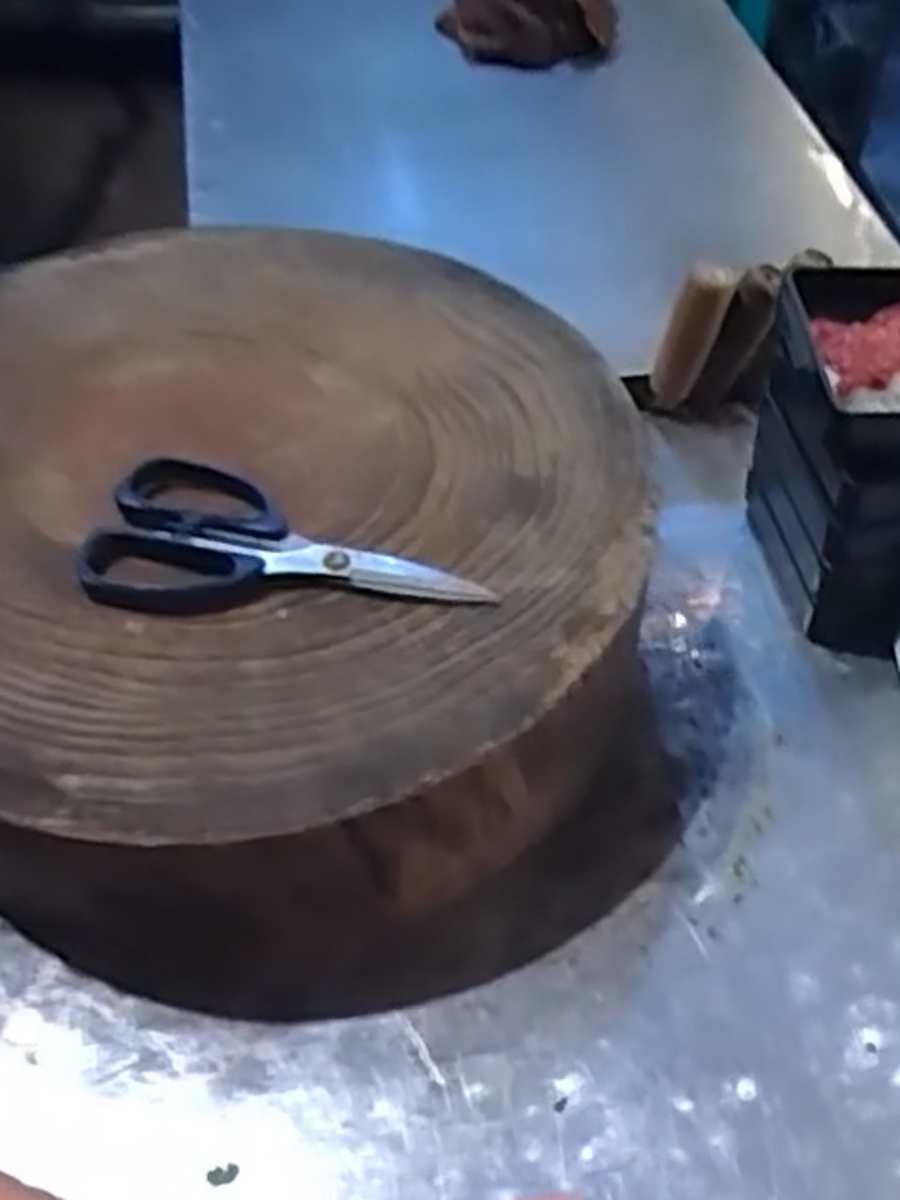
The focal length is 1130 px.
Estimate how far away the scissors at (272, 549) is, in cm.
52.6
